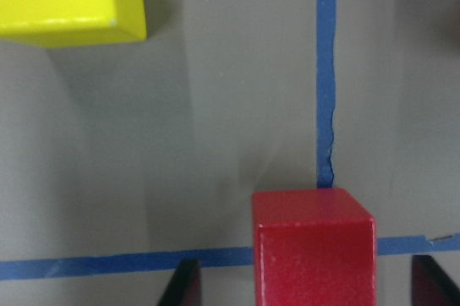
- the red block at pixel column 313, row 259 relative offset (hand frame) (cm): right: 0.4, then up: 0.5, then back: 0.2
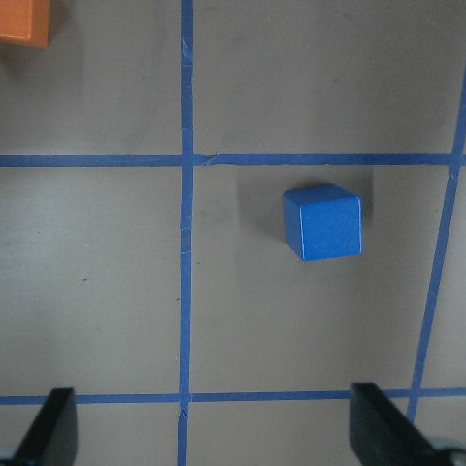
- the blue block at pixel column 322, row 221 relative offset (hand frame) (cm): right: 10.3, then up: 4.4, then forward: 20.3
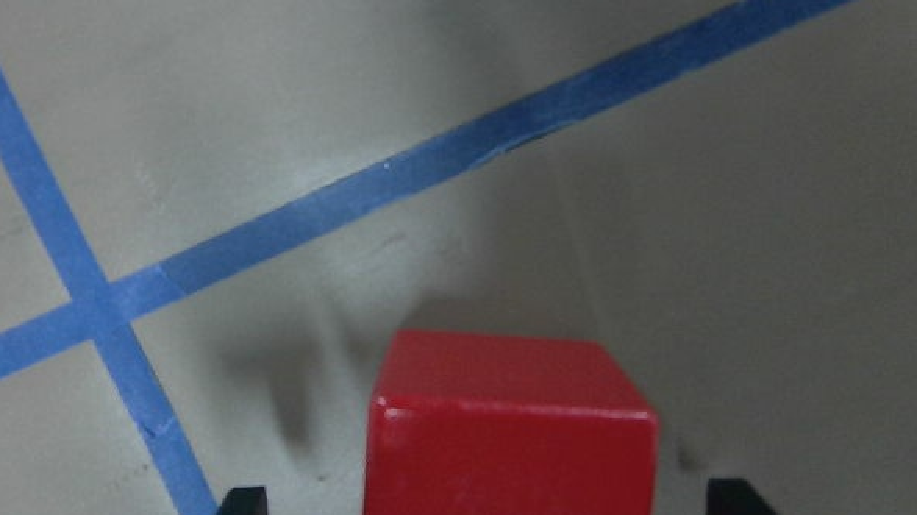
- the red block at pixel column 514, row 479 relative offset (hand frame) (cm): right: 0.3, then up: 2.1, then back: 3.7
